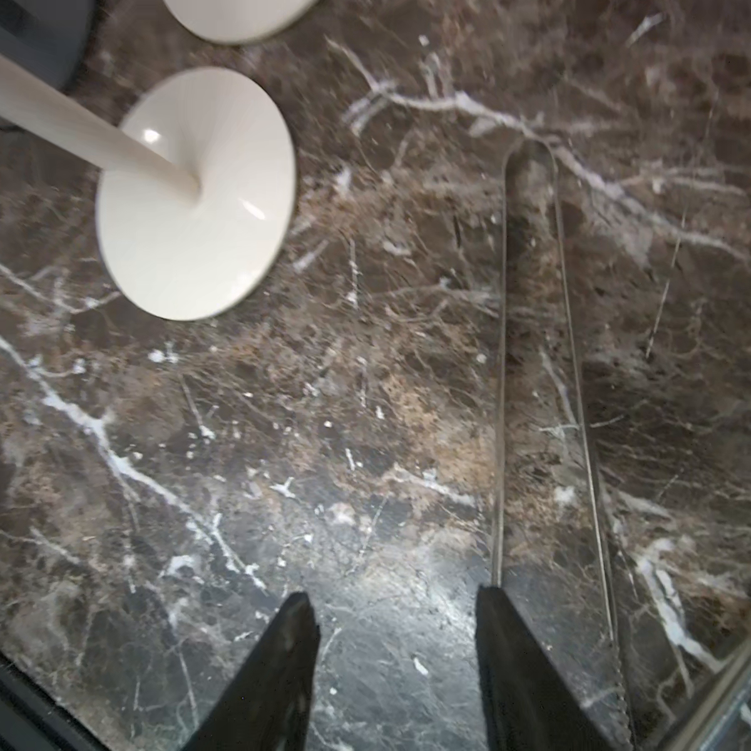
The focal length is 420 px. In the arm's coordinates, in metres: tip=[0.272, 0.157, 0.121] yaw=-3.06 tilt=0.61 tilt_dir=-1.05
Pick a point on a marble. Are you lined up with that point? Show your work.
Marble: at (119, 473)
Going straight down, the gripper lands at: (461, 506)
Gap right in the image ≈ -0.211 m
Gap up in the image ≈ 0.004 m
Image right, in the arm's axes = (cos(yaw), sin(yaw)) = (cos(-3.06), sin(-3.06)) = (-0.997, -0.082)
Image up, in the arm's axes = (-sin(yaw), cos(yaw)) = (0.082, -0.997)
Move = gap right * image right + gap up * image up = -0.211 * (-0.997, -0.082) + 0.004 * (0.082, -0.997) = (0.211, 0.013) m
Target = tip + move = (0.272, 0.157) + (0.211, 0.013) = (0.483, 0.170) m
Distance to move = sqrt(0.211^2 + 0.013^2) = 0.211 m
Lined up (within 0.02 m)? 0.211 >= 0.02, so no
